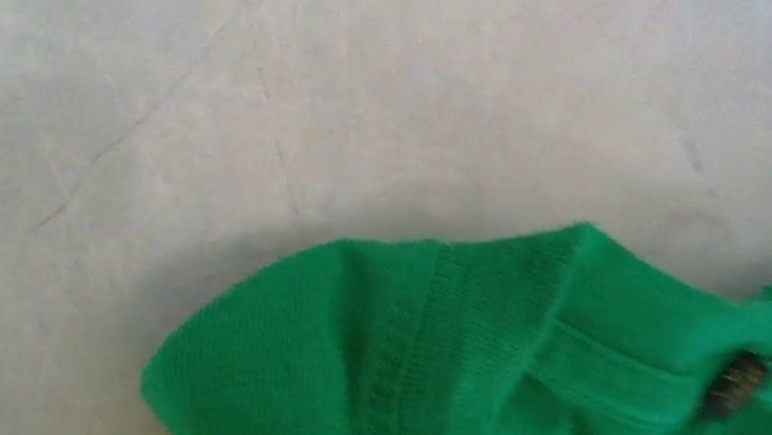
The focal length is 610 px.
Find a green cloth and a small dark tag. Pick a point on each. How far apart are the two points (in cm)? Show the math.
Green cloth: at (546, 358), depth ≈ 10.1 cm
Small dark tag: at (745, 377), depth ≈ 11.9 cm
Offset in the image plane ≈ 4.6 cm
Depth offset = 11.9 − 10.1 = 1.8 cm
Total distance = √(offset in the image plane² + depth offset²) = √(4.6² + 1.8²) = 4.9 cm
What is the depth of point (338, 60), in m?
0.09
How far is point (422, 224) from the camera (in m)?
0.10
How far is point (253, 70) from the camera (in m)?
0.09
